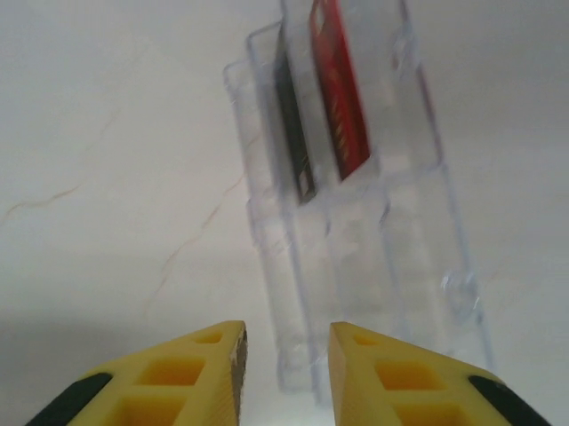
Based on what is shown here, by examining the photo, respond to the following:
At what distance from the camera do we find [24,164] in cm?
29.2

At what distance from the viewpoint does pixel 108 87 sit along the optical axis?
274 millimetres

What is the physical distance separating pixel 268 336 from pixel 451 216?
0.14m

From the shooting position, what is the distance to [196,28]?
0.26 m

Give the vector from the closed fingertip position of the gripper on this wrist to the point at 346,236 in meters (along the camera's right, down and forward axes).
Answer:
(0.039, -0.019, 0.128)

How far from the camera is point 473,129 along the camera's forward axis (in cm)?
20.6

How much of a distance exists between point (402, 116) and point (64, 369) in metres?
0.31

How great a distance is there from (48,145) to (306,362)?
0.27 m

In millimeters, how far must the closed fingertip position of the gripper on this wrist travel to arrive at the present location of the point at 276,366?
152

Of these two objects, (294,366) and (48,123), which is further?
(48,123)

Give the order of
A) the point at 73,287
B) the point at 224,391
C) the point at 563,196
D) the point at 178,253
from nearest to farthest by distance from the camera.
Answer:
the point at 224,391 < the point at 563,196 < the point at 178,253 < the point at 73,287

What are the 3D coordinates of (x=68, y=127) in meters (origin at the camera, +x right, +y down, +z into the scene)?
(-0.175, -0.070, 0.283)

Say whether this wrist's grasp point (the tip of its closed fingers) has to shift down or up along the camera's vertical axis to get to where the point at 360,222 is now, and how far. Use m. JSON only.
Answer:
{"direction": "up", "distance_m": 0.028}

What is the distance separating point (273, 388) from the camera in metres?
0.23

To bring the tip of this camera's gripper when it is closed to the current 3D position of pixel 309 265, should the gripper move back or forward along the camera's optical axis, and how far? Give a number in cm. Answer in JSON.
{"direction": "forward", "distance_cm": 13.4}

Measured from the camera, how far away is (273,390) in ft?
0.76

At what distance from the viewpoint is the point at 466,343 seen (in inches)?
7.95

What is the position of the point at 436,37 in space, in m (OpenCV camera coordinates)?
(0.095, -0.108, 0.213)

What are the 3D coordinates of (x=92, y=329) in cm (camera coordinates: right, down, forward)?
(-14.7, 9.0, 26.7)

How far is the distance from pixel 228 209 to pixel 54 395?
8.15 inches

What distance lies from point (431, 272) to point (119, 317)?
0.22 metres

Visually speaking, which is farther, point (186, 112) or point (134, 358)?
point (186, 112)

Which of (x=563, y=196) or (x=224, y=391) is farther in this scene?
(x=563, y=196)

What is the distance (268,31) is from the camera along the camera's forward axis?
242 millimetres

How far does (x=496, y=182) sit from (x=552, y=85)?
0.06 m

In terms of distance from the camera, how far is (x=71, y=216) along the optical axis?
277mm

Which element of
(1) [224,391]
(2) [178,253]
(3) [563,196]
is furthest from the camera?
(2) [178,253]
